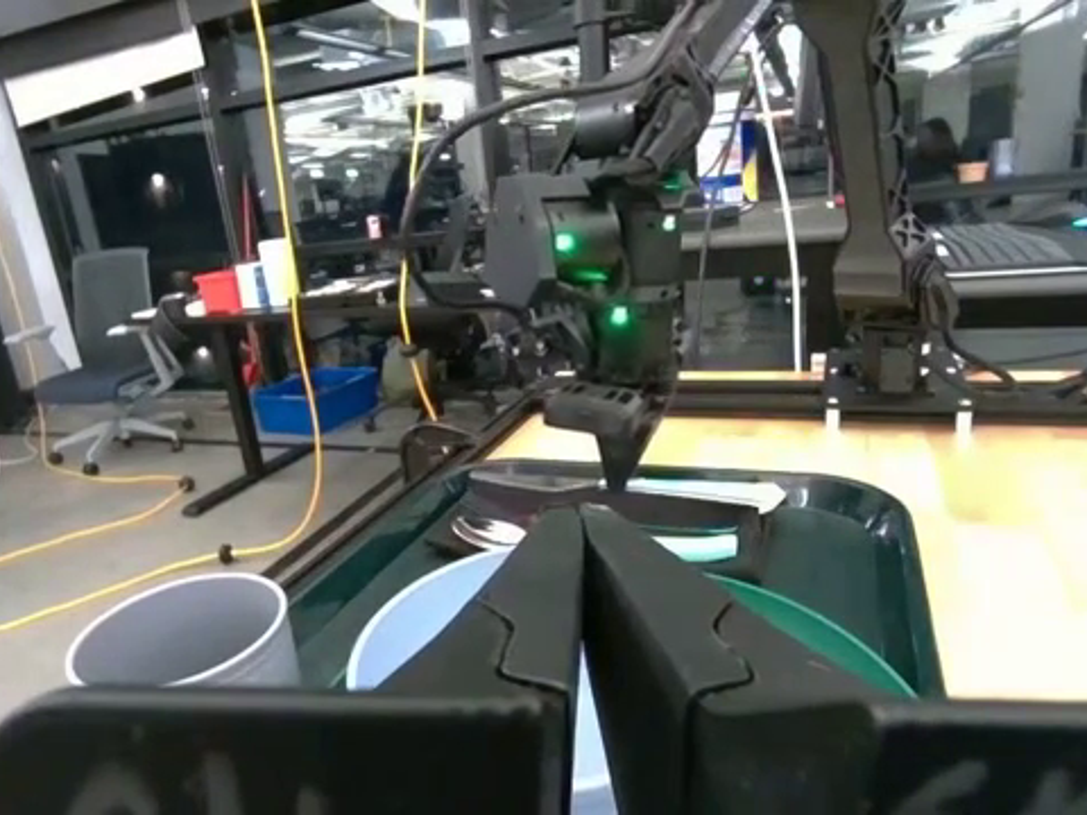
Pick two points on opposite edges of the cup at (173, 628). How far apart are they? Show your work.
Physical size ~ 9.2 cm
Edges: (87, 628), (290, 628)
Size in the image = 290 - 87 = 203 px
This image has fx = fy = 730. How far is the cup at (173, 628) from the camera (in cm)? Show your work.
Distance = focal length * physical size / size in the image = 730 * 9.2 / 203 = 33.1 cm
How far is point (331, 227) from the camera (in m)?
4.068
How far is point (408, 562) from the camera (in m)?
0.526
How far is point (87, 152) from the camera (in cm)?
437.7
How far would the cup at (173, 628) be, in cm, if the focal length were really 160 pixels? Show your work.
Distance = focal length * physical size / size in the image = 160 * 9.2 / 203 = 7.3 cm
